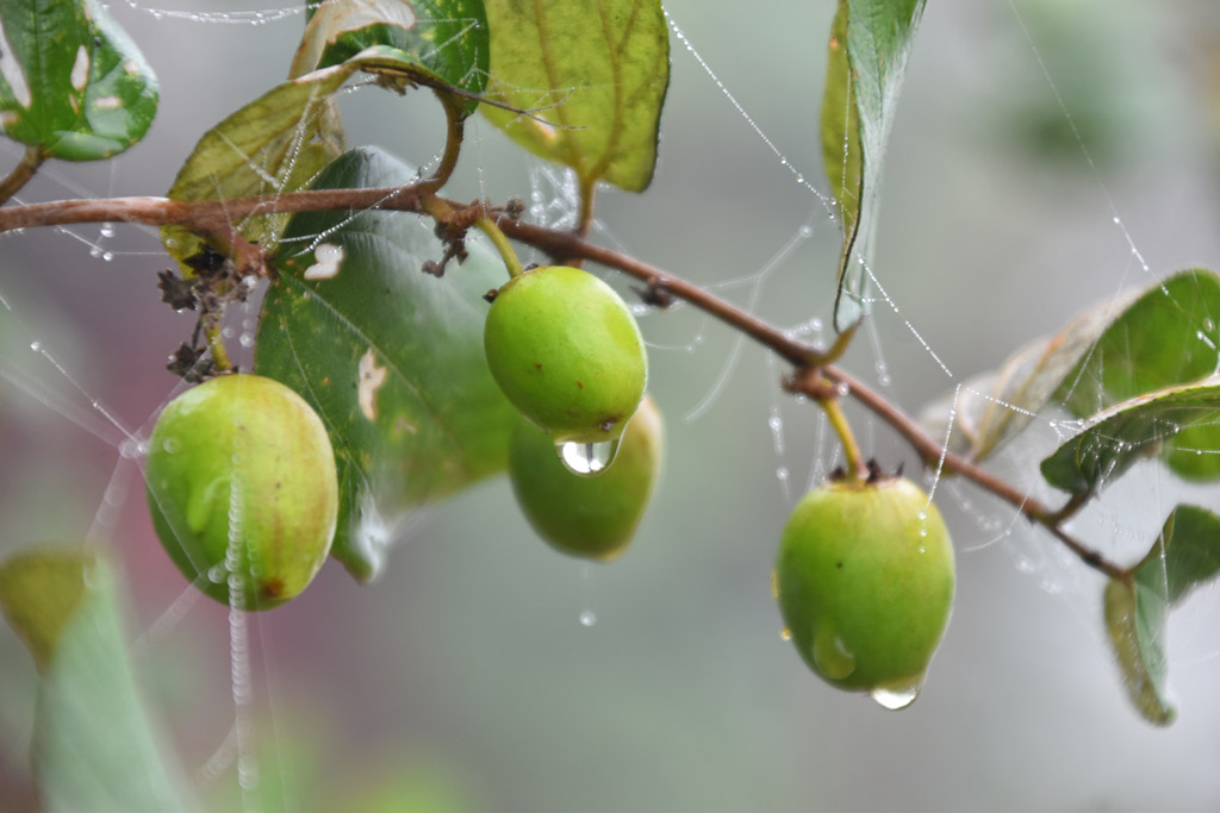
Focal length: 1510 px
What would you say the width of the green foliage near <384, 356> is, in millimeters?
23 mm

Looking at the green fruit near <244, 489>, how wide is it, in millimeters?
16 mm

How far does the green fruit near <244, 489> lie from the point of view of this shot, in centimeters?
13.1 cm

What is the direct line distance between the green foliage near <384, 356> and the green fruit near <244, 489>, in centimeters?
3.1 cm

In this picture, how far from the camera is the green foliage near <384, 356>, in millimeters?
158 mm

